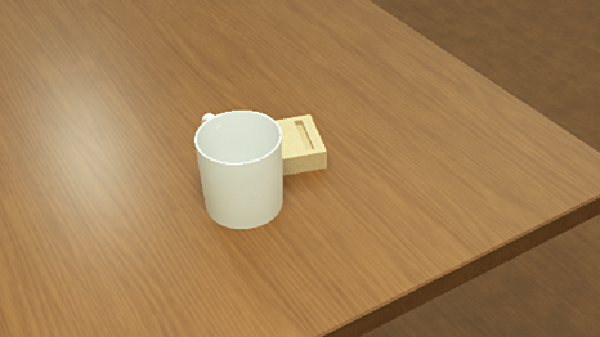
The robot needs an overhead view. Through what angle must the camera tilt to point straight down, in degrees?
Around 50 deg.
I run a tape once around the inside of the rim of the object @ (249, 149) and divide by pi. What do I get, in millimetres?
Around 79 millimetres.
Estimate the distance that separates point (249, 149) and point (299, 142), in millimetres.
Around 59 millimetres.
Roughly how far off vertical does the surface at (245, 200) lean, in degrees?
Around 2 deg.
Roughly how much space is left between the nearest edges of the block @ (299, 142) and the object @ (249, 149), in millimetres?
Around 12 millimetres.
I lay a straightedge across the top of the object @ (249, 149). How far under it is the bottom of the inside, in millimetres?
Around 76 millimetres.
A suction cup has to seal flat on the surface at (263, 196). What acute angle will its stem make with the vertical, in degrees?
Around 88 deg.
